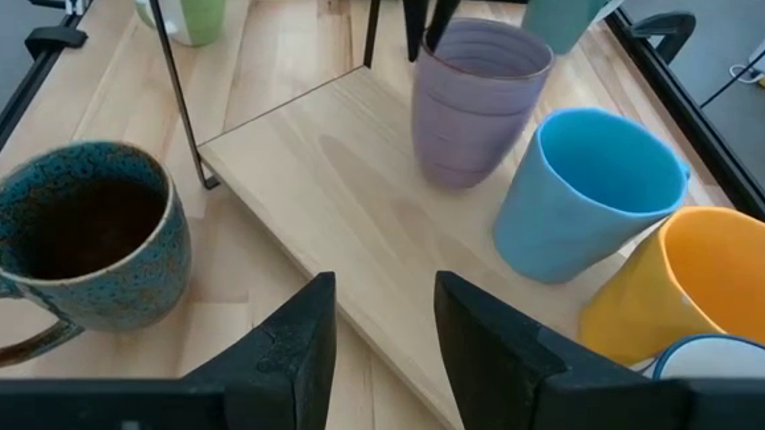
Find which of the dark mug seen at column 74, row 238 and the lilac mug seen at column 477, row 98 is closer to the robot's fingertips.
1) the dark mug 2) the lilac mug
2
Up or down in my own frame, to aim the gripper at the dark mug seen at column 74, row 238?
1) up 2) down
2
